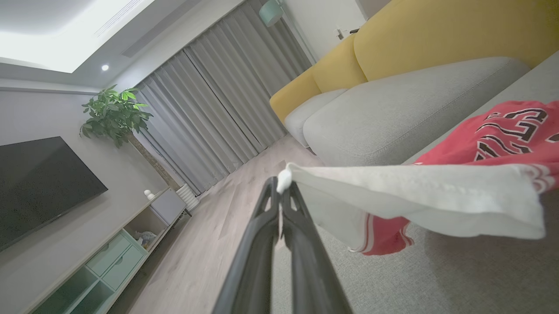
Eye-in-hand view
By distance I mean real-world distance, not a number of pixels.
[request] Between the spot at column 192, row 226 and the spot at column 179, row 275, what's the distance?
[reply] I get 85.9 centimeters.
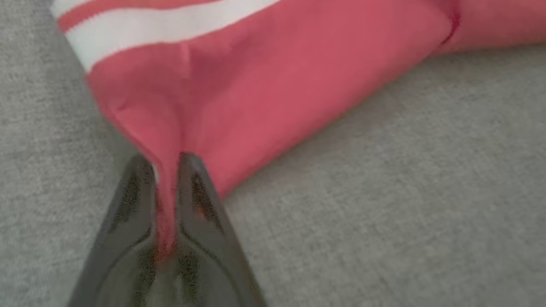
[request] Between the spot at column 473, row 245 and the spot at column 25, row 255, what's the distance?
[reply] I get 10.8 centimeters.
